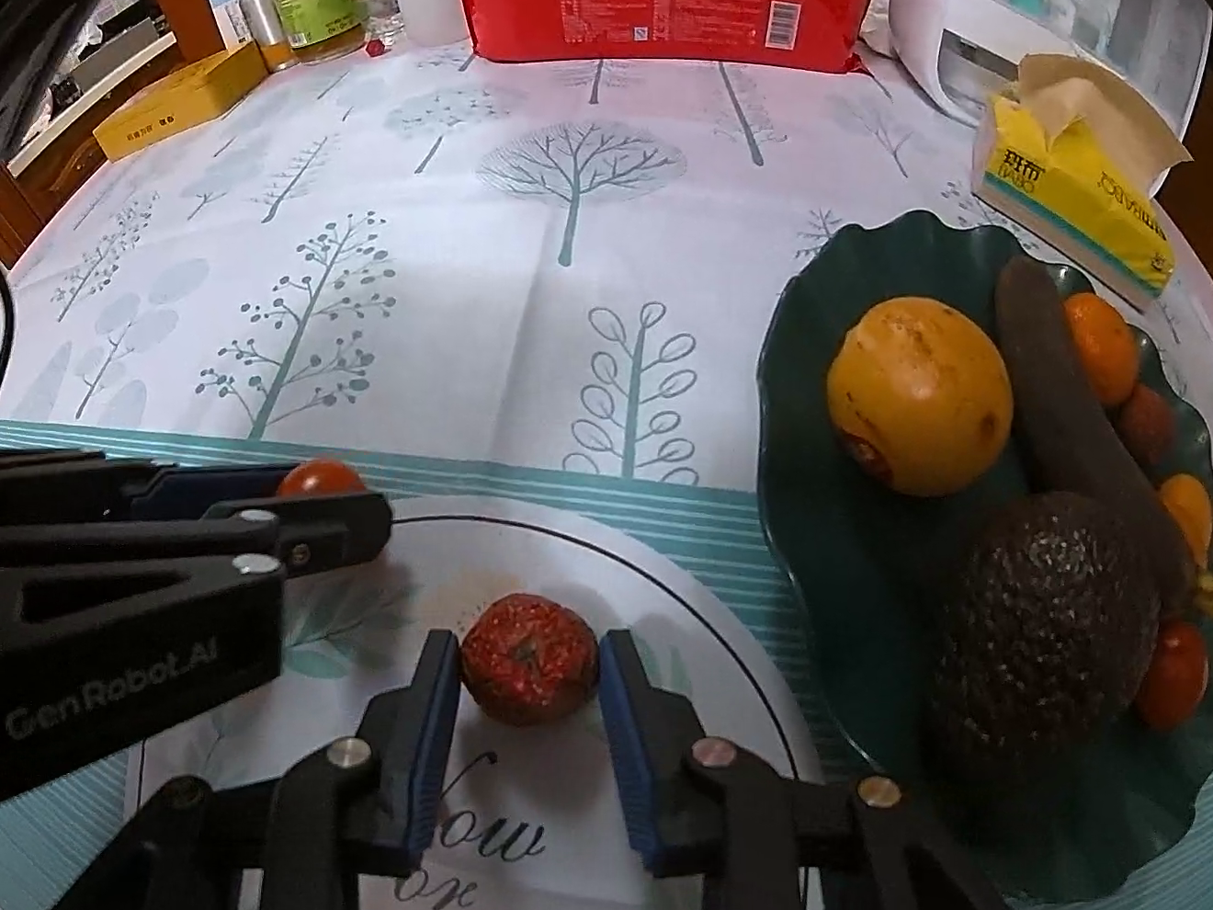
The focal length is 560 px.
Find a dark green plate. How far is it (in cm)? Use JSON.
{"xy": [859, 549], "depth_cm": 12.1}
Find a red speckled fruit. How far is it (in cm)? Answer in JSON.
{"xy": [527, 653], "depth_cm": 11.1}
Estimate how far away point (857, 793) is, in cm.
6.4
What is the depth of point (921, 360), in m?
0.102
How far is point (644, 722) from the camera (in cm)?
8.6
